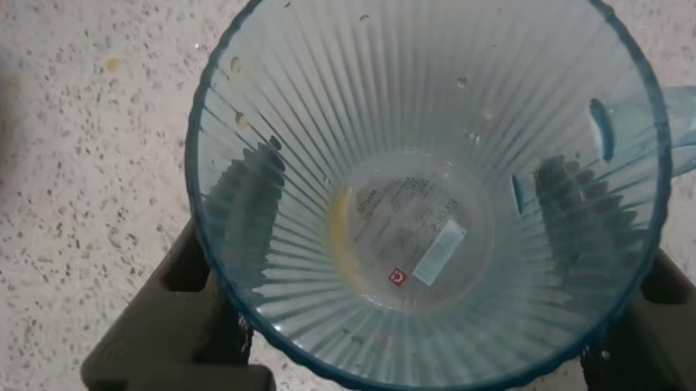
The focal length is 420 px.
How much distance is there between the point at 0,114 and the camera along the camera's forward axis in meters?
0.230

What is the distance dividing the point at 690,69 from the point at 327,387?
9.92 inches

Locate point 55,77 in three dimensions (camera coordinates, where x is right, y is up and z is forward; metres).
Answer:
(-0.158, 0.064, 0.234)

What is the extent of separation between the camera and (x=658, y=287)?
0.261 feet

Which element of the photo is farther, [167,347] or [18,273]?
[18,273]

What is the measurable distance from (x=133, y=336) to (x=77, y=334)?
0.165 meters

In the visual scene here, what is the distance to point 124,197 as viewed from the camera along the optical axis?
0.218 m

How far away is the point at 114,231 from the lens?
214 mm

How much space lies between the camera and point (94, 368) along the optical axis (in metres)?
0.067

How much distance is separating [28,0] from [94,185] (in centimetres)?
12.1

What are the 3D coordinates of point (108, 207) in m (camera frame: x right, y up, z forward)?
(-0.119, -0.006, 0.217)

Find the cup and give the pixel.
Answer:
(428, 168)

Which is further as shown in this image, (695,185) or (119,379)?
(695,185)

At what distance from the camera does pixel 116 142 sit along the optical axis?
0.224 m

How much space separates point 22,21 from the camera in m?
0.242

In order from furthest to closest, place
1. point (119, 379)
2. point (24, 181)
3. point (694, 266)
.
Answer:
point (24, 181) > point (694, 266) > point (119, 379)

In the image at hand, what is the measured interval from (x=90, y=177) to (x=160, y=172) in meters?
0.036

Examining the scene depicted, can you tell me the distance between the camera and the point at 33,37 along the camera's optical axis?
23.9cm
